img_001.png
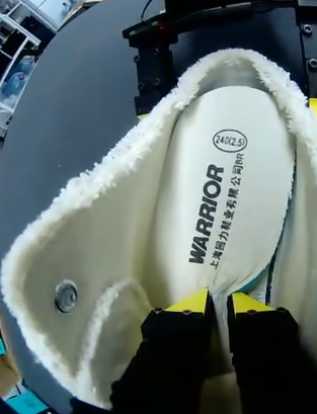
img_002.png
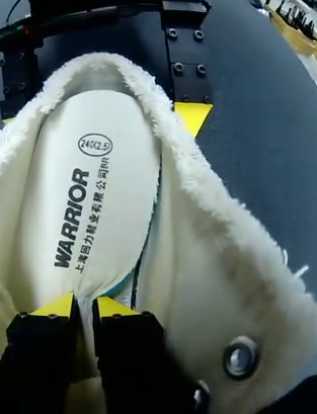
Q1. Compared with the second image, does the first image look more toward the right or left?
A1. left

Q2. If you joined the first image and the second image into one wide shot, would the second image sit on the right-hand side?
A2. yes

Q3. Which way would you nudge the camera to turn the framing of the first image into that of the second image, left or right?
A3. right

